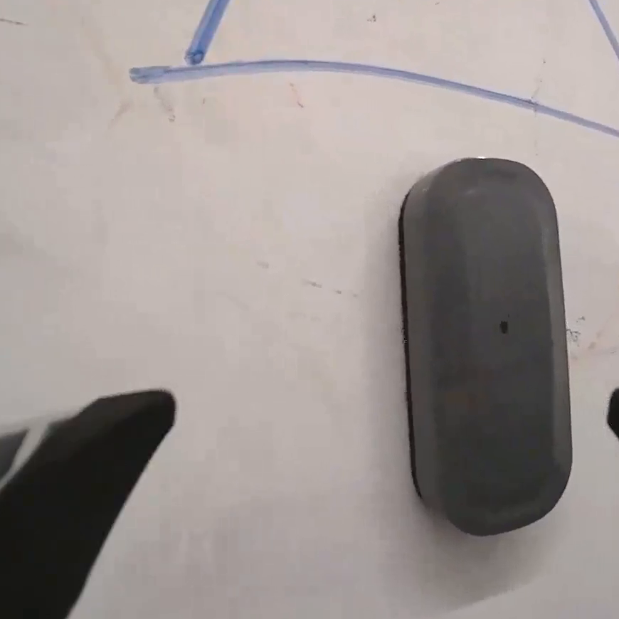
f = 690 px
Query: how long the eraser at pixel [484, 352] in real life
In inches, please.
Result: 4.8 in
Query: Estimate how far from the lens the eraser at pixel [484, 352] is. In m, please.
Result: 0.222 m
